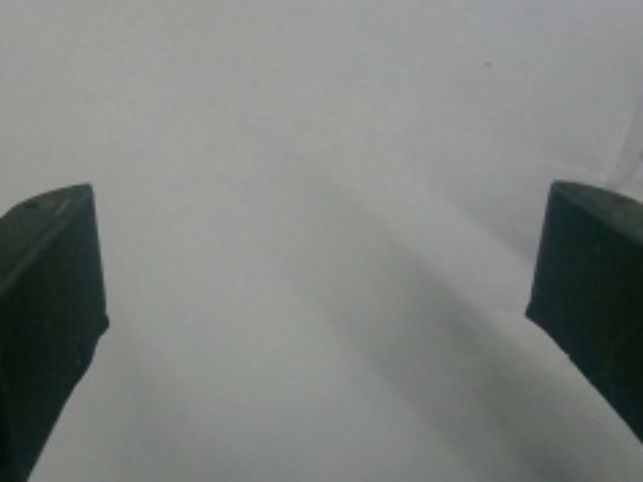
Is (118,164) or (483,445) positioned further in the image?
(118,164)

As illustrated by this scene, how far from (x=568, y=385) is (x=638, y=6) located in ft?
0.344

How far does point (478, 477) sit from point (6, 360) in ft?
0.315

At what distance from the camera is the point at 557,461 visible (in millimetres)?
123

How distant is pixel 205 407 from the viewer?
0.145 m

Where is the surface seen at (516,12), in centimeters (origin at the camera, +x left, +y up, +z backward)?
(-5.5, 6.5, -17.2)

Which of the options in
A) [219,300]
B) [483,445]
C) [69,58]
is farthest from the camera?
[69,58]

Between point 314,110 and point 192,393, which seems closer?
point 192,393

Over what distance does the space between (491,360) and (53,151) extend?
152 millimetres

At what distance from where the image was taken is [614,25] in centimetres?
16.2

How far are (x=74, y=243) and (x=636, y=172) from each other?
125 millimetres

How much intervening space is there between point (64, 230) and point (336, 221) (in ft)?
0.275

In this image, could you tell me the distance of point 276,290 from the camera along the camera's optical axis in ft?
0.503

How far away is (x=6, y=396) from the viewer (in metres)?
0.069

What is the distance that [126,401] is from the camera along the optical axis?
150 mm

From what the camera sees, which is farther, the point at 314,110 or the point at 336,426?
the point at 314,110

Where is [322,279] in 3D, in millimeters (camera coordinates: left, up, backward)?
(0, -10, -151)

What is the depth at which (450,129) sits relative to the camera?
161mm

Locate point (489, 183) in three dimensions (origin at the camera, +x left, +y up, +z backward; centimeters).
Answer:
(-4.2, 1.4, -15.1)

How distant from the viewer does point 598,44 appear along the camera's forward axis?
0.529 ft

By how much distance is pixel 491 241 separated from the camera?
14.5 cm

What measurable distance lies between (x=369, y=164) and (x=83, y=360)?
9.5 centimetres

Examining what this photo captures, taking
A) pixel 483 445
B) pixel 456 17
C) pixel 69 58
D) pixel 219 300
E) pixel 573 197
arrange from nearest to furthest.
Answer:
pixel 573 197
pixel 483 445
pixel 219 300
pixel 456 17
pixel 69 58
